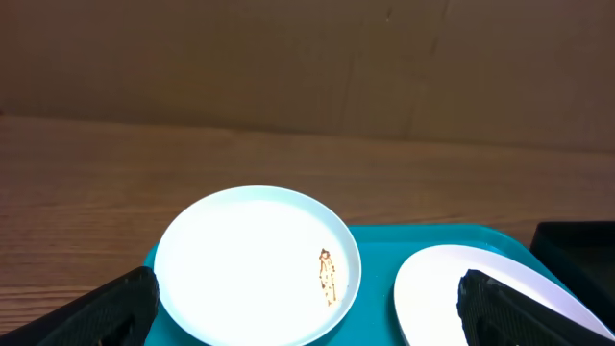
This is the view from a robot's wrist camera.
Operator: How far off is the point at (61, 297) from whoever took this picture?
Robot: 26.3 cm
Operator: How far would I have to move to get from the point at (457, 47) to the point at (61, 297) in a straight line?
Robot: 65.9 cm
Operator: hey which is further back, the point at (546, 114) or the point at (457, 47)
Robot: the point at (546, 114)
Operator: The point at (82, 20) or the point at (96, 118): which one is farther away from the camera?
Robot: the point at (96, 118)
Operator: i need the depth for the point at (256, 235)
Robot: 33.4 cm
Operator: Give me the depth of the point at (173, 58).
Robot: 53.4 cm
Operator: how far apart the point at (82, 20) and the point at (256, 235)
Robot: 46.8 cm
